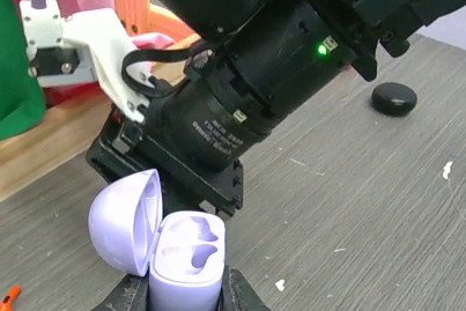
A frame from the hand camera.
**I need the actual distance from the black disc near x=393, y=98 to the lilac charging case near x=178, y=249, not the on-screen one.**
Approximately 46.1 cm

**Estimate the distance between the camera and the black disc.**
Approximately 50.2 cm

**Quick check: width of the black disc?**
Approximately 4.8 cm

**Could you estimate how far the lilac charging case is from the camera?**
Approximately 13.2 cm

